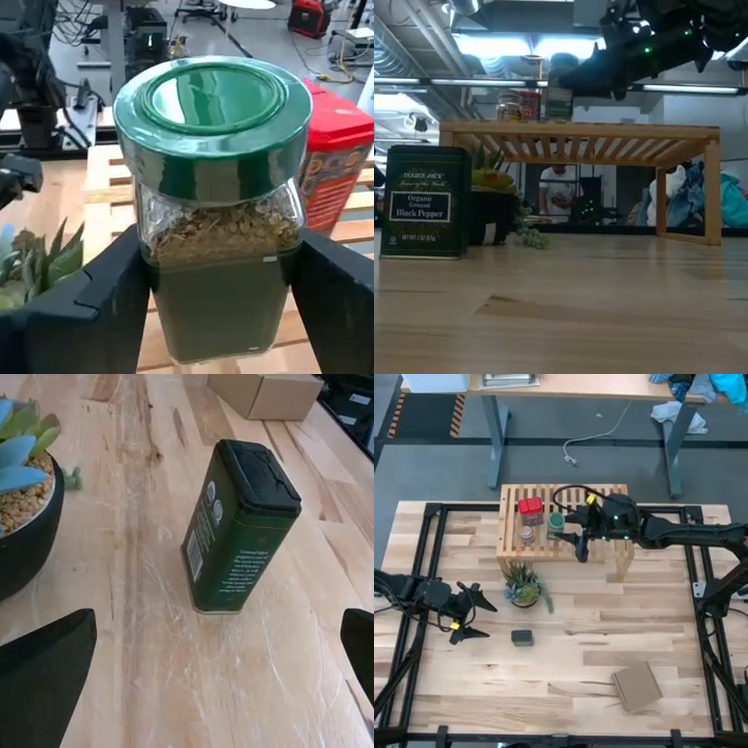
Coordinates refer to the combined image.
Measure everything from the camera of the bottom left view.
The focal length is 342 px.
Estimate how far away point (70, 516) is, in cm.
23.8
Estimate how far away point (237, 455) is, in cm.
17.4
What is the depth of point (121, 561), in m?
0.222
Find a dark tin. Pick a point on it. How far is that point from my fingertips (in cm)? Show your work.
Where the fingertips would meet: pixel (212, 627), depth ≈ 11.0 cm
Dark tin: pixel (239, 527), depth ≈ 16.2 cm
Forward = object depth - fingertip depth = 16.2 - 11.0 = 5.2 cm
Right of the fingertips ≈ 1.8 cm
Down from the fingertips ≈ -3.8 cm
Straight-line distance = √(forward² + right² + down²) = √(5.2² + 1.8² + (-3.8)²) = 6.7 cm
